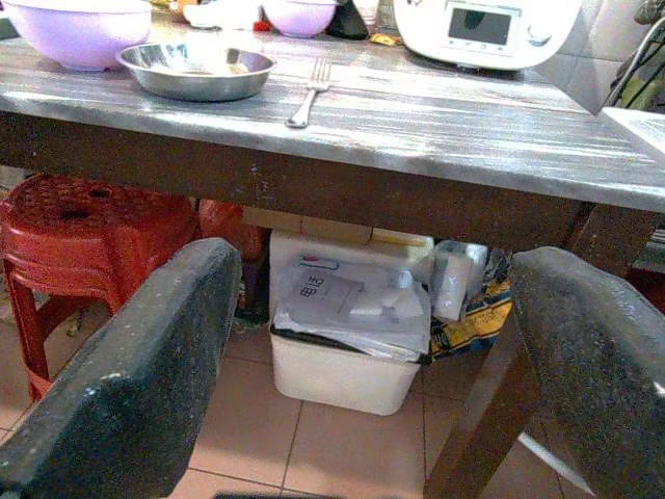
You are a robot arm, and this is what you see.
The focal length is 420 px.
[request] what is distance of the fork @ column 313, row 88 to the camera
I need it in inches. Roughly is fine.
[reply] 19 inches
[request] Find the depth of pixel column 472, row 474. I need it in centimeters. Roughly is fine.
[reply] 67 centimeters
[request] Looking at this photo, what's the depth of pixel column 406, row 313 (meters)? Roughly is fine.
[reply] 0.85 meters
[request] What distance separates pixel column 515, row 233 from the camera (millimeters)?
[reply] 411 millimeters
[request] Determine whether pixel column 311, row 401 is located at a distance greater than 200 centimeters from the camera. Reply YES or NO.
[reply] NO
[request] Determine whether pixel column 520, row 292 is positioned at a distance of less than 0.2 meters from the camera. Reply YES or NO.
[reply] YES
